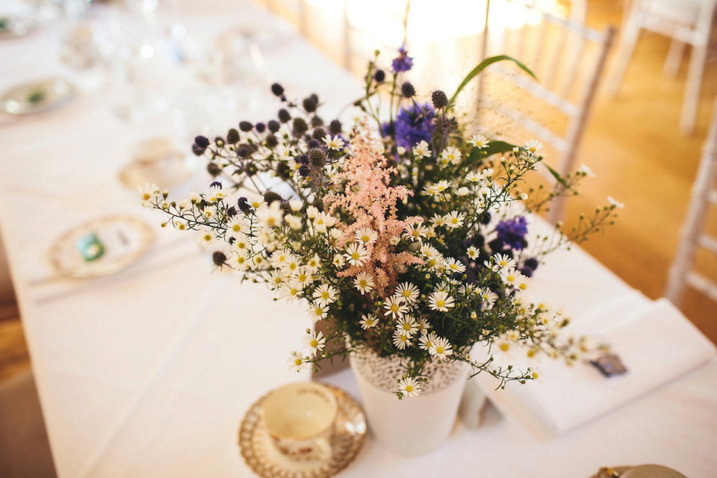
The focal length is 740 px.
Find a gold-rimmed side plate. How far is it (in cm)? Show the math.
Position in the image: (104, 237)
Endpoints: (51, 261), (153, 231)
Apparent size = sqrt((153 - 51)^2 + (261 - 231)^2) = 106 px
Physical size ≈ 17.1 cm
Distance = focal length * physical size / apparent size = 740 * 17.1 / 106 = 119.4 cm
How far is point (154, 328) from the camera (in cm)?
105.6
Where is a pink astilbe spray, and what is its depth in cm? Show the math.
Position in the image: (373, 213)
Endpoints: (355, 130), (389, 294)
Apparent size = sqrt((389 - 355)^2 + (294 - 130)^2) = 167 px
Physical size ≈ 15.2 cm
Distance = focal length * physical size / apparent size = 740 * 15.2 / 167 = 67.4 cm
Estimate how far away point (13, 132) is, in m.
1.55
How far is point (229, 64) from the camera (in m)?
1.54
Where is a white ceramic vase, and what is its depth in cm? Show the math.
Position in the image: (408, 412)
Endpoints: (356, 379), (455, 421)
Apparent size = sqrt((455 - 356)^2 + (421 - 379)^2) = 108 px
Physical size ≈ 11.7 cm
Distance = focal length * physical size / apparent size = 740 * 11.7 / 108 = 80.2 cm
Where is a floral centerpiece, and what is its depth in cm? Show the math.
Position in the image: (386, 227)
Endpoints: (151, 186), (580, 343)
Apparent size = sqrt((580 - 151)^2 + (343 - 186)^2) = 457 px
Physical size ≈ 43.4 cm
Distance = focal length * physical size / apparent size = 740 * 43.4 / 457 = 70.3 cm
